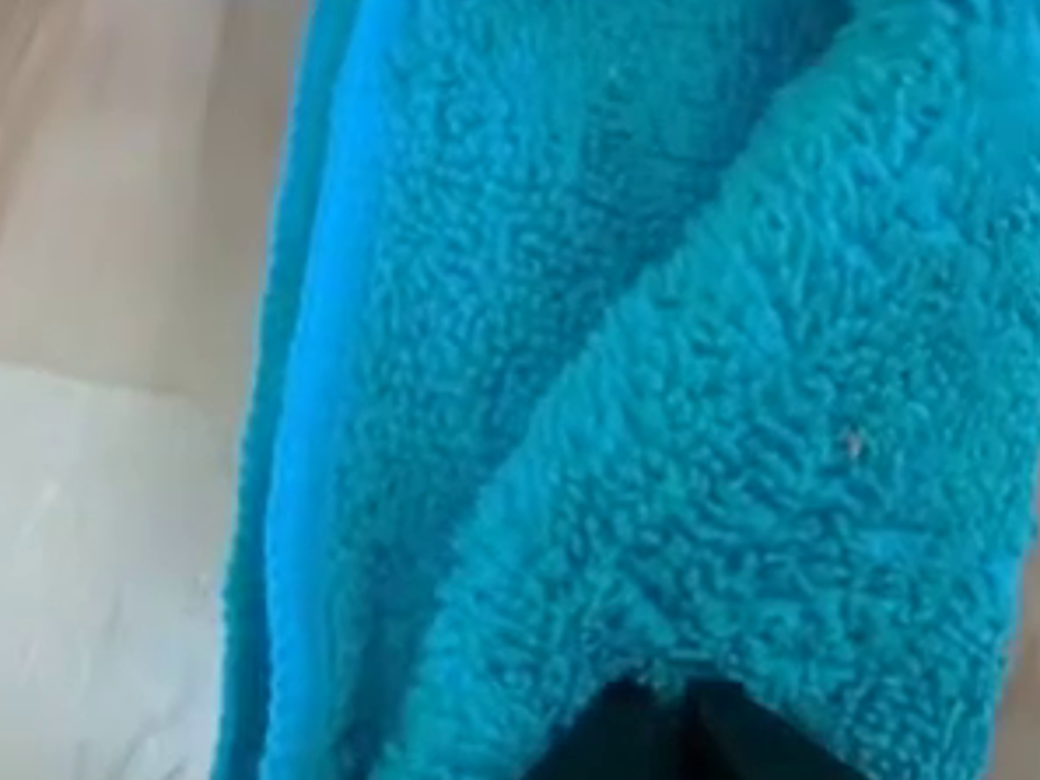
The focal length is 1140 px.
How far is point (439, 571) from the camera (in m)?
0.110
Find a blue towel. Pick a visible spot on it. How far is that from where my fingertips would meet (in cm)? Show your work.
Where the fingertips would meet: at (661, 737), depth ~ 11.0 cm
Blue towel: at (691, 138), depth ~ 12.1 cm
Forward = object depth - fingertip depth = 12.1 - 11.0 = 1.1 cm
Right of the fingertips ~ 0.4 cm
Down from the fingertips ~ -6.2 cm
Straight-line distance = sqrt(forward**2 + right**2 + down**2) = sqrt(1.1**2 + 0.4**2 + (-6.2)**2) = 6.3 cm
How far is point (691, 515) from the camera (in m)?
0.106
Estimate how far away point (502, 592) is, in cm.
10.7
